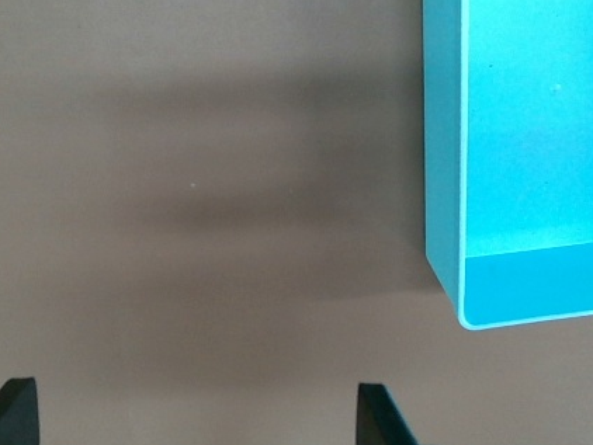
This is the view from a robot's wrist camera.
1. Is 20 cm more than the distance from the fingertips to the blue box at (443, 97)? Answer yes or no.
no
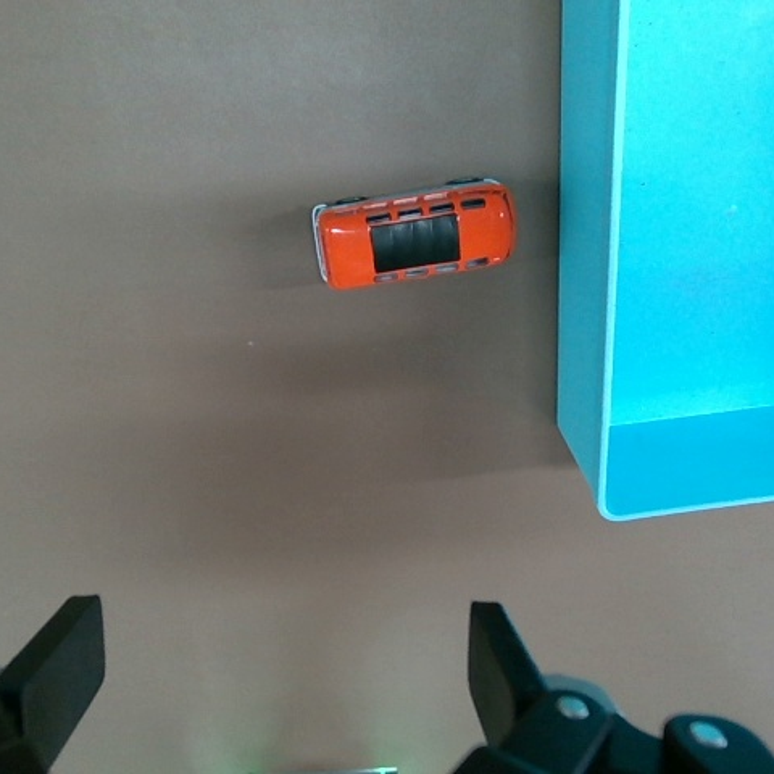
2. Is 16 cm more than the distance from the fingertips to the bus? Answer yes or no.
no
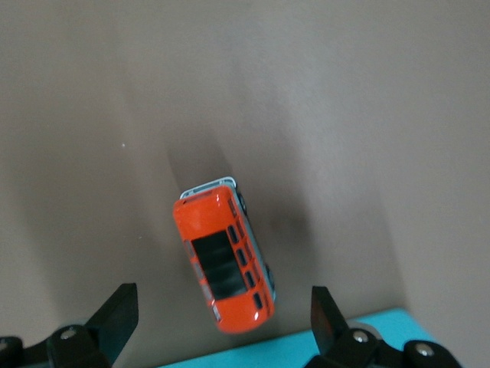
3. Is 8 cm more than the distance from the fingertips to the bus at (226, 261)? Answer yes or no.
yes
